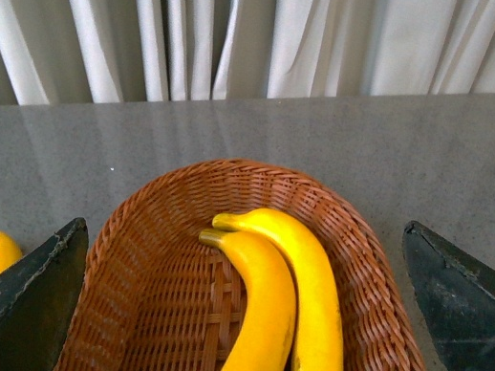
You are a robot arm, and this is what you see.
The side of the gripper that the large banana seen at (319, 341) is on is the right.
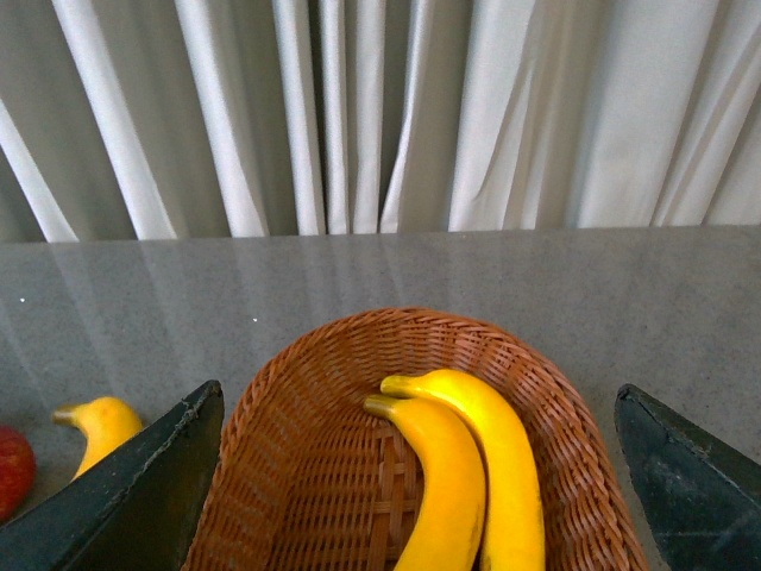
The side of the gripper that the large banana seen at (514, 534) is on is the right.
